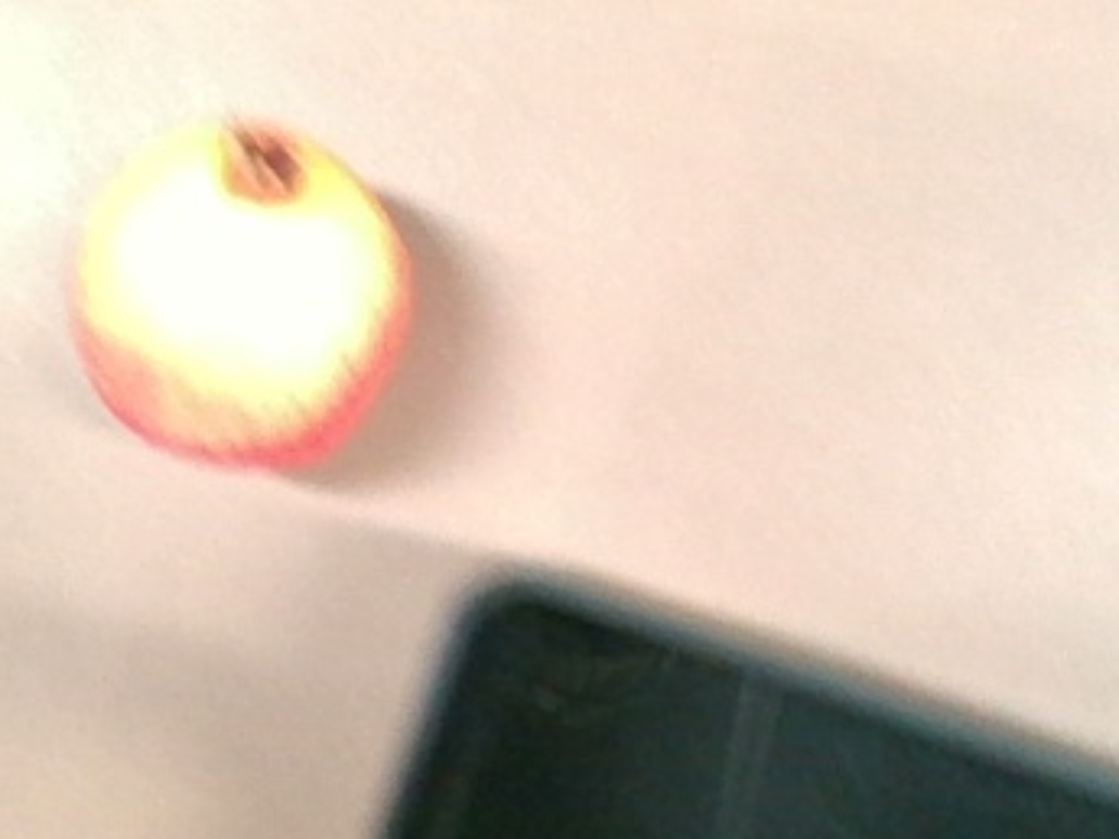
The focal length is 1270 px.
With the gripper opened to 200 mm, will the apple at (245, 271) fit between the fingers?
yes
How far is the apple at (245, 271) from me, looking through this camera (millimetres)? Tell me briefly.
The depth is 264 mm.
